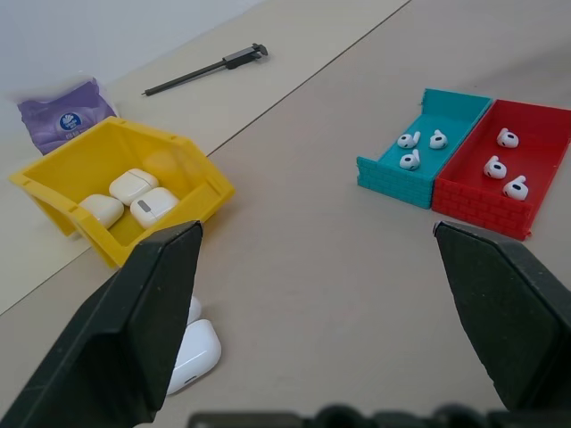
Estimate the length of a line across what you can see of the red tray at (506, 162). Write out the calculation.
Real span ~ 7.7 cm
Edge pixels: (463, 144), (550, 181)
Apparent span = sqrt((550 - 463)**2 + (181 - 144)**2) = 95 px
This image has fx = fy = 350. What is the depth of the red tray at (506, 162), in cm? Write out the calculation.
Depth = focal length * real span / apparent span = 350 * 7.7 / 95 = 28.4 cm
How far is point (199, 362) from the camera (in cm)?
22.0
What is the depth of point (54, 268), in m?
0.331
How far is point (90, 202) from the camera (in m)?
0.353
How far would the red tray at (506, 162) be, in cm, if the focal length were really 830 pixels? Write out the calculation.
Depth = focal length * real span / apparent span = 830 * 7.7 / 95 = 67.3 cm
